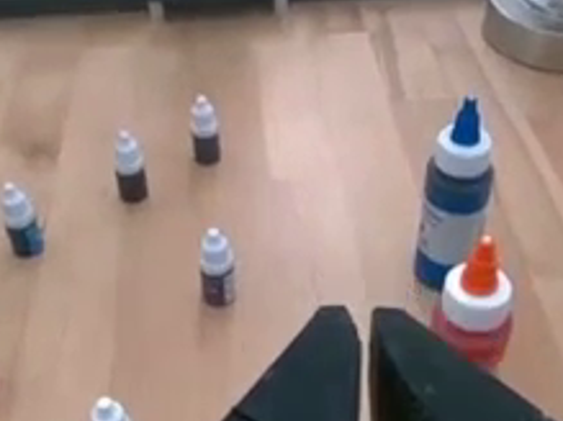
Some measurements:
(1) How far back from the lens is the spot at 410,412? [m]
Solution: 0.084 m
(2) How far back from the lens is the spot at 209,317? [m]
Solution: 0.461 m
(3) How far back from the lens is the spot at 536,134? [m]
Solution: 0.584 m
